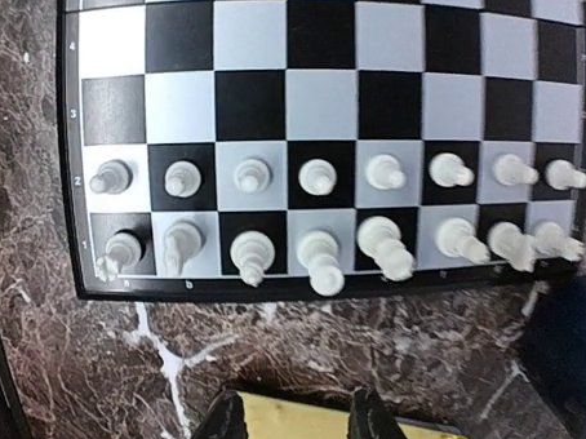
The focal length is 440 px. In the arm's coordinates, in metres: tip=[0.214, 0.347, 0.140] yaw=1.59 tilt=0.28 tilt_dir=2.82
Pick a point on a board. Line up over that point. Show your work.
Board: at (278, 20)
Spot straight below the gripper: (276, 254)
Gap right in the picture ≈ 0.003 m
Gap up in the picture ≈ 0.106 m
Picture right, in the arm's axes = (cos(yaw), sin(yaw)) = (cos(1.59), sin(1.59)) = (-0.019, 1.000)
Picture up, in the arm's axes = (-sin(yaw), cos(yaw)) = (-1.000, -0.019)
Move = gap right × picture right + gap up × picture up = 0.003 × (-0.019, 1.000) + 0.106 × (-1.000, -0.019) = (-0.106, 0.001) m
Goal = tip + move = (0.214, 0.347) + (-0.106, 0.001) = (0.108, 0.348) m
Length of the move = √((-0.106)² + 0.001²) = 0.106 m
Already lined up (within 0.02 m)? 0.106 ≥ 0.02, so no
